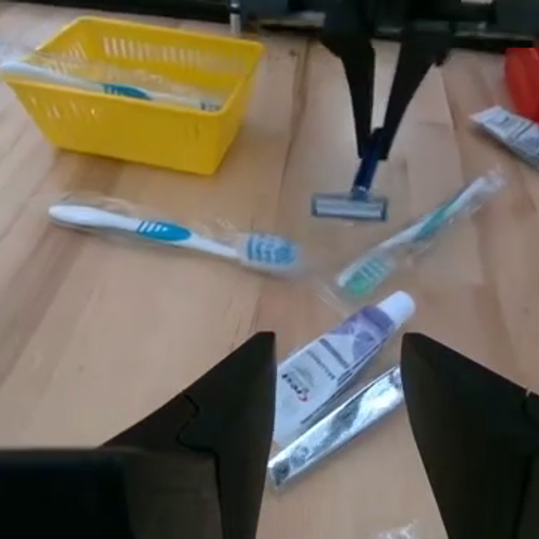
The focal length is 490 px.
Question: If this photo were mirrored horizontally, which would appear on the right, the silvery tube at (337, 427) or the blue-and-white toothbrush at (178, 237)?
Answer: the blue-and-white toothbrush

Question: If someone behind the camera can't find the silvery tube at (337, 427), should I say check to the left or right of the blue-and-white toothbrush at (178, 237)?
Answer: right

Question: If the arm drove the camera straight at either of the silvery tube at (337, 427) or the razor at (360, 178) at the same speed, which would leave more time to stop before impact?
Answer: the razor

